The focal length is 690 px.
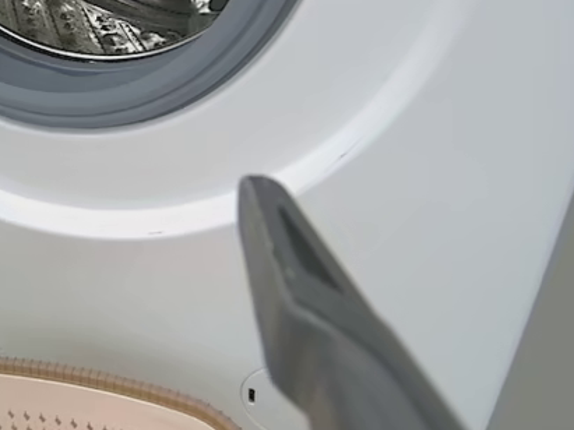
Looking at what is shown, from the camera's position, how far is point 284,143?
16.98 inches

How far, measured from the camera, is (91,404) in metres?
0.508

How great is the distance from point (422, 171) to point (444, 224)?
0.039 m

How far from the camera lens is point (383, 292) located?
475 mm

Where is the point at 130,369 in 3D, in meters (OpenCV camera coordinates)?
(-0.130, 0.130, 0.579)

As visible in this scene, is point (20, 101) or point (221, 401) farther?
point (221, 401)

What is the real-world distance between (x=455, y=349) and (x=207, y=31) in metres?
0.263

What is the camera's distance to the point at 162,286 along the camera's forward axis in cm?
50.7

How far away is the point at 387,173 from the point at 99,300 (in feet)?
0.807

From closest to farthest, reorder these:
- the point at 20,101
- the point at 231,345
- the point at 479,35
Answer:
the point at 479,35, the point at 20,101, the point at 231,345

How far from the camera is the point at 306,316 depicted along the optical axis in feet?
0.305

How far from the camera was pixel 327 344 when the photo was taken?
0.090 m

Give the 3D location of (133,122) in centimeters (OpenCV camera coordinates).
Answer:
(-9.7, -5.9, 43.7)

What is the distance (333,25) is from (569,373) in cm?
48.7

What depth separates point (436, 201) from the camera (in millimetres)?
424

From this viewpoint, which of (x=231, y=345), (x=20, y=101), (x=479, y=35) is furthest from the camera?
(x=231, y=345)

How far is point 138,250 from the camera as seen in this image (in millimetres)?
487

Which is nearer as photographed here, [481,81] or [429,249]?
[481,81]

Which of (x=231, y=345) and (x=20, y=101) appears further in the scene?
(x=231, y=345)

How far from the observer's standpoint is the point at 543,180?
0.405 metres

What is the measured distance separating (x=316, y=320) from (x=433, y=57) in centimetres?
30.1

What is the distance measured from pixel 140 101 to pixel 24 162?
0.377ft

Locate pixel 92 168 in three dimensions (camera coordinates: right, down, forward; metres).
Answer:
(-0.133, -0.032, 0.466)
